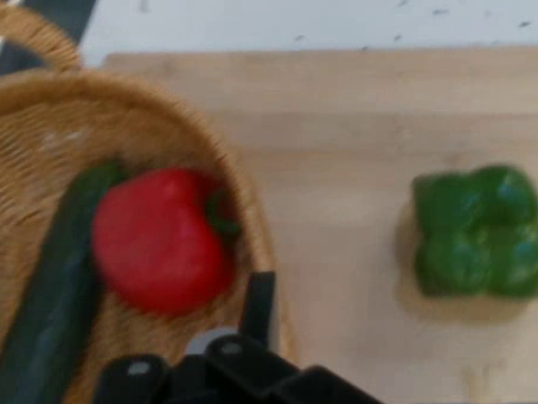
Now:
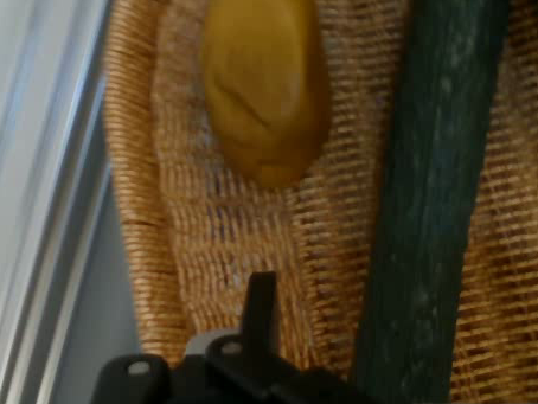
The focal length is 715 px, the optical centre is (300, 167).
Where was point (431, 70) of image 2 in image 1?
[33, 313]
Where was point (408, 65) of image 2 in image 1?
[22, 308]
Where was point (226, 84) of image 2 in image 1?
out of view
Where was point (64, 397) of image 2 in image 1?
out of view
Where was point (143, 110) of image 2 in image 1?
out of view
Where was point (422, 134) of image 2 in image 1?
[13, 363]
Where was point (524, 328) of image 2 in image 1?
out of view
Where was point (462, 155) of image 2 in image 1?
[40, 381]
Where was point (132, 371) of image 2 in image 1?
on the gripper
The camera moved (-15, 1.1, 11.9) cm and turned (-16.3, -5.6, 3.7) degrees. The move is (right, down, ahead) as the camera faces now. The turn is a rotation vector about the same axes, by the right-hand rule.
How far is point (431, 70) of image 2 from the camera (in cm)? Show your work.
Match in image 1: (33, 313)
Lens distortion: small
With the camera's turn undone = (33, 313) rotated by (16.3, 5.6, -3.7) degrees = (118, 120)
Parallax in x = 118 − 431 = -313 px
Pixels from centre = 118 − 300 = -182 px
Depth = (focal length × move right − pixels from centre × move ahead) / parallax = (715 × (-15) − (-182) × 11.9) / (-313) = (-10725 − (-2165.8)) / (-313) = -8559.2 / (-313) = 27.3 cm
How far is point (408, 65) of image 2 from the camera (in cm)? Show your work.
Match in image 1: (22, 308)
Lens distortion: small
With the camera's turn undone = (22, 308) rotated by (16.3, 5.6, -3.7) degrees = (107, 116)
Parallax in x = 107 − 408 = -301 px
Pixels from centre = 107 − 300 = -193 px
Depth = (focal length × move right − pixels from centre × move ahead) / parallax = (715 × (-15) − (-193) × 11.9) / (-301) = (-10725 − (-2296.7)) / (-301) = -8428.3 / (-301) = 28.0 cm
